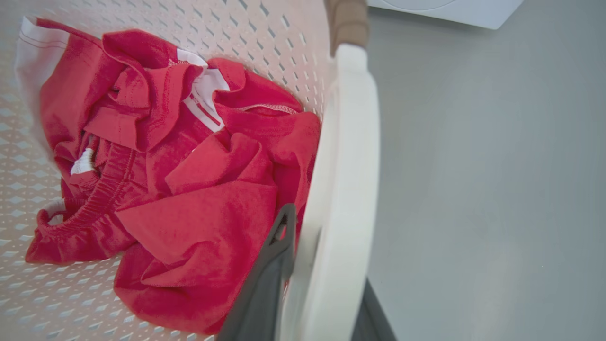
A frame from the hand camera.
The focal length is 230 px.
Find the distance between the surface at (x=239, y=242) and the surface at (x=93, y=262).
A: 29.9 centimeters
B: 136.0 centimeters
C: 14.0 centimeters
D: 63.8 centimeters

C: 14.0 centimeters

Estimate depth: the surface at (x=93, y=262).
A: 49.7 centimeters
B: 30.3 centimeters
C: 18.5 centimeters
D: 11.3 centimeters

C: 18.5 centimeters

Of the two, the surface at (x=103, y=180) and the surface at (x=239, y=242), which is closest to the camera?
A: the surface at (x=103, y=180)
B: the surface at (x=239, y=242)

B: the surface at (x=239, y=242)

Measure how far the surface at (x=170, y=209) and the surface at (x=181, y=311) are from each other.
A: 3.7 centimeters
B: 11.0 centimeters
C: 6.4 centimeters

C: 6.4 centimeters

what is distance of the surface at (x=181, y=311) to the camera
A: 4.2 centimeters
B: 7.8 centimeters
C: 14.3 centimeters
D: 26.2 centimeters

C: 14.3 centimeters

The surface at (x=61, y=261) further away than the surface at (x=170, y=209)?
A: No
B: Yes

B: Yes

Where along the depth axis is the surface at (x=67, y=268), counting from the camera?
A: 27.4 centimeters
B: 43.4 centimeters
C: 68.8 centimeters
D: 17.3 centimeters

D: 17.3 centimeters

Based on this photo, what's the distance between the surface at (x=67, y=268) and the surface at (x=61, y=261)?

0.8 centimeters

